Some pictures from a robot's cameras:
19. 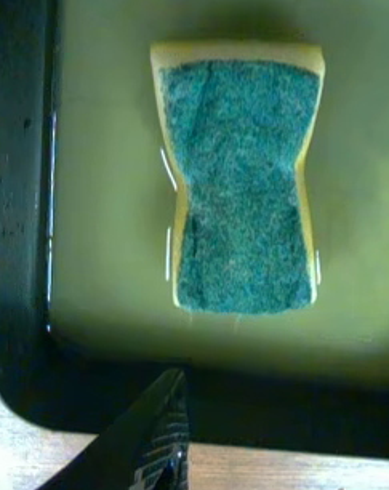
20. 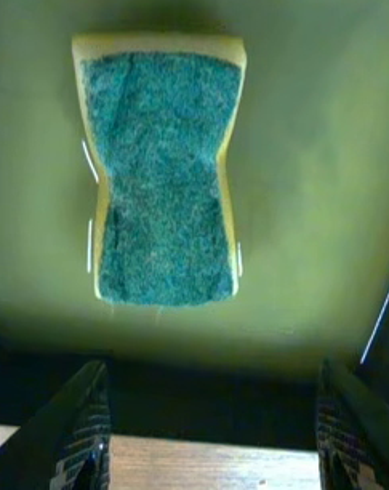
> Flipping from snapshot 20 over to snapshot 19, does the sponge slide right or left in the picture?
right
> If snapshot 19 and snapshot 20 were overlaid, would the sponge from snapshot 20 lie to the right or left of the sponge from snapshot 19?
left
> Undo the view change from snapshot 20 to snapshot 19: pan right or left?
right
